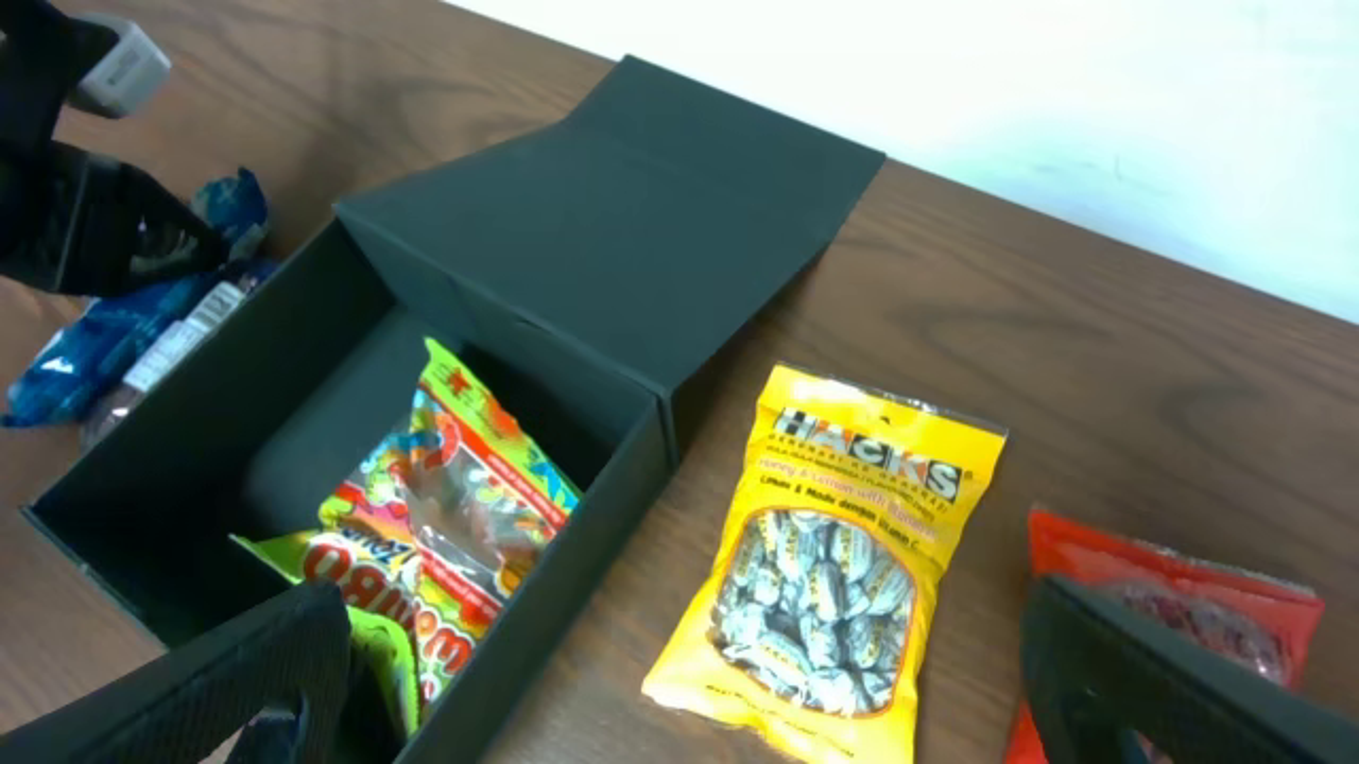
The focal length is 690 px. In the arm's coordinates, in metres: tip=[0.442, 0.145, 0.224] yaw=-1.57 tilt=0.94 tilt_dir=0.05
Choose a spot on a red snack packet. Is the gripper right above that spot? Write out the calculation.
Red snack packet: pixel (1239, 612)
Going straight down, the gripper lands at: (713, 719)
Error right in the picture ≈ 0.211 m
Error up in the picture ≈ 0.037 m
Picture right, in the arm's axes = (cos(yaw), sin(yaw)) = (cos(-1.57), sin(-1.57)) = (0.001, -1.000)
Picture up, in the arm's axes = (-sin(yaw), cos(yaw)) = (1.000, 0.001)
Move = error right × picture right + error up × picture up = 0.211 × (0.001, -1.000) + 0.037 × (1.000, 0.001) = (0.037, -0.211) m
New position = tip + move = (0.442, 0.145) + (0.037, -0.211) = (0.479, -0.066) m
Length of the move = √(0.037² + (-0.211)²) = 0.214 m
Lined up (within 0.02 m)? 0.214 ≥ 0.02, so no
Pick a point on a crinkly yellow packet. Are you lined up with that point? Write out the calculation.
Crinkly yellow packet: pixel (795, 650)
Going straight down, the gripper lands at: (713, 719)
Error right in the picture ≈ 0.035 m
Error up in the picture ≈ 0.025 m
Picture right, in the arm's axes = (cos(yaw), sin(yaw)) = (cos(-1.57), sin(-1.57)) = (0.001, -1.000)
Picture up, in the arm's axes = (-sin(yaw), cos(yaw)) = (1.000, 0.001)
Move = error right × picture right + error up × picture up = 0.035 × (0.001, -1.000) + 0.025 × (1.000, 0.001) = (0.025, -0.035) m
New position = tip + move = (0.442, 0.145) + (0.025, -0.035) = (0.467, 0.110) m
Length of the move = √(0.025² + (-0.035)²) = 0.043 m
Lined up (within 0.02 m)? 0.043 ≥ 0.02, so no
